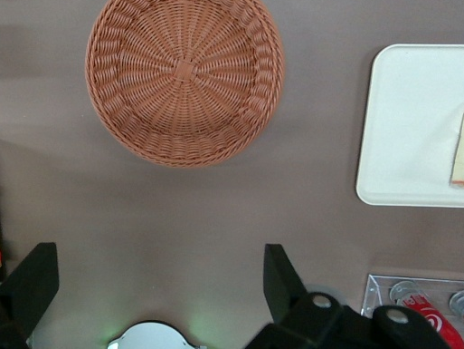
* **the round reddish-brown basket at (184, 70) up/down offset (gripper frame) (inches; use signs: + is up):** 3.5
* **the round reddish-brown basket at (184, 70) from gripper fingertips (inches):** 16.6
